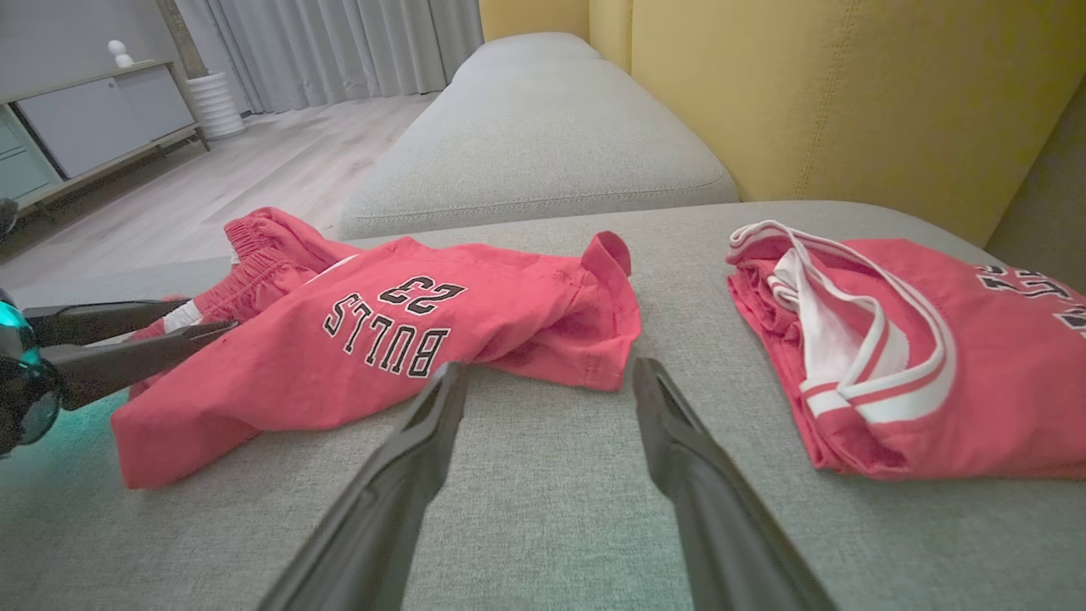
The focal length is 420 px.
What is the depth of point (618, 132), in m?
0.628
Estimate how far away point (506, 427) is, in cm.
19.6
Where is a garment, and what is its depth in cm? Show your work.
Location: (412, 306)
Endpoints: (146, 388), (631, 286)
Span in pixels = √((631 - 146)² + (388 - 286)²) = 496 px
Real span ≈ 22.8 cm
Distance = focal length · real span / span in pixels = 420 · 22.8 / 496 = 19.3 cm
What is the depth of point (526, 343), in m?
0.210
